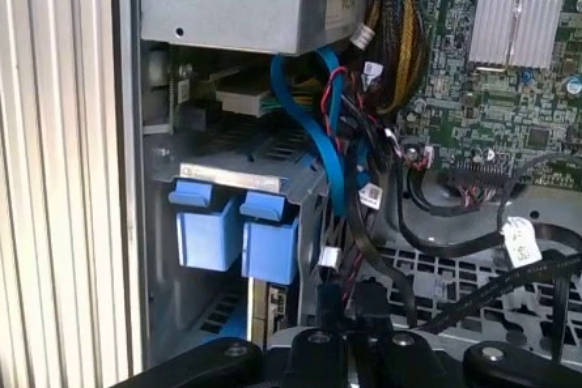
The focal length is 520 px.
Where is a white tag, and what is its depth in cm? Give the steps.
Pixel: (518, 244)
Edges: (513, 217), (526, 264)
Span in the image = √((526 - 513)² + (264 - 217)²) = 49 px
Real span ≈ 2.0 cm
Distance = focal length · real span / span in the image = 520 · 2.0 / 49 = 21.2 cm
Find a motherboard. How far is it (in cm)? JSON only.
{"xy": [563, 43], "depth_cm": 28.6}
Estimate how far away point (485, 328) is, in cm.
27.4
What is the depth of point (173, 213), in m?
0.251
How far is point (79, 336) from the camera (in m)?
0.480
